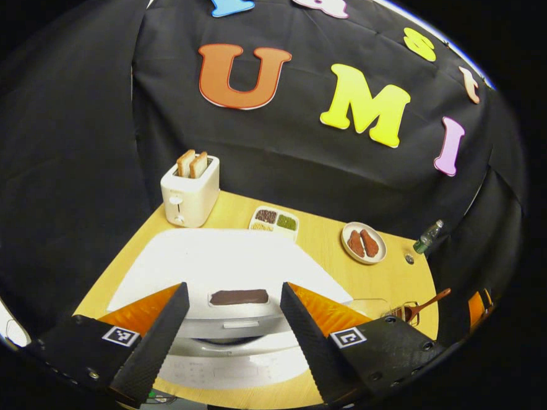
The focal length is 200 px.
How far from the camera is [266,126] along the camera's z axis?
0.647 m

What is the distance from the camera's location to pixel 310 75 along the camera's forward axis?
0.531 meters

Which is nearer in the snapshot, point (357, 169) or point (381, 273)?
point (381, 273)

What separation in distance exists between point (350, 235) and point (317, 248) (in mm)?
158

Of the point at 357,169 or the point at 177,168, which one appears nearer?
the point at 177,168

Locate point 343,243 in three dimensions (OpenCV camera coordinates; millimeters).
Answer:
(232, 140, 611)

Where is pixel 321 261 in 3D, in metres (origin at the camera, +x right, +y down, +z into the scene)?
(0.144, 0.187, 0.546)

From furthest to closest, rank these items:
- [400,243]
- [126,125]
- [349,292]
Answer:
1. [400,243]
2. [126,125]
3. [349,292]

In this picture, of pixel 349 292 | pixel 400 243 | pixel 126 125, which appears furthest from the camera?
pixel 400 243

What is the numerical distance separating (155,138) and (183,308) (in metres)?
0.786

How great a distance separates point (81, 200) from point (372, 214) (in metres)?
1.214

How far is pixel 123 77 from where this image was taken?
39.9 centimetres

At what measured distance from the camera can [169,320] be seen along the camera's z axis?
0.090 metres

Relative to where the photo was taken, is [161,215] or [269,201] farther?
[269,201]

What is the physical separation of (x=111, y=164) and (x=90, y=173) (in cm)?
10.0

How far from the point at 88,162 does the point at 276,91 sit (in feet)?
2.350

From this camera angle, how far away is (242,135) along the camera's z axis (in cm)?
66.2

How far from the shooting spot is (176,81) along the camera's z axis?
519 millimetres

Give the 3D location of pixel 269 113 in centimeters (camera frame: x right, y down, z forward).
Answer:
(-0.3, -36.1, 62.1)

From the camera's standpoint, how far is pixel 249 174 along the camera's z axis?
2.438 feet

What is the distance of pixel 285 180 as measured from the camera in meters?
0.760

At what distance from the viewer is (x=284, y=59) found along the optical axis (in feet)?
1.625

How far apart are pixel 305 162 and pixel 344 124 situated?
0.225 m
